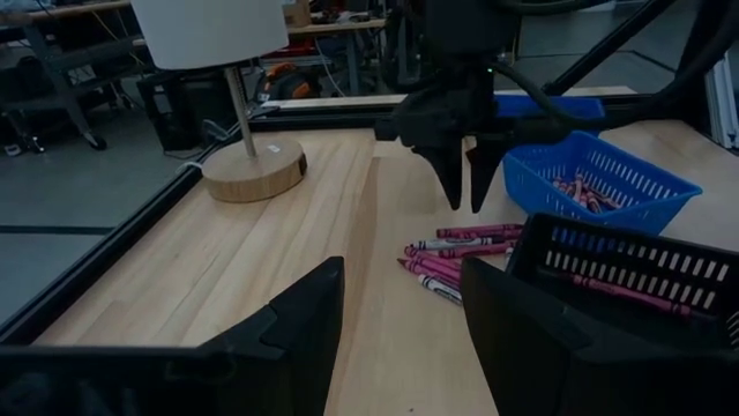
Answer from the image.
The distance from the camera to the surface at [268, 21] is 0.405 m.
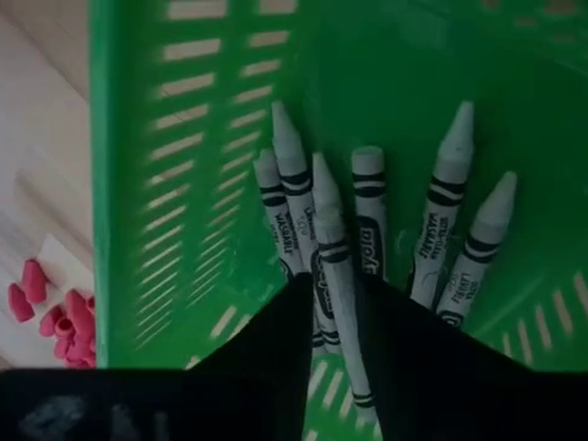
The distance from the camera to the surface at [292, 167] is 0.114 m.
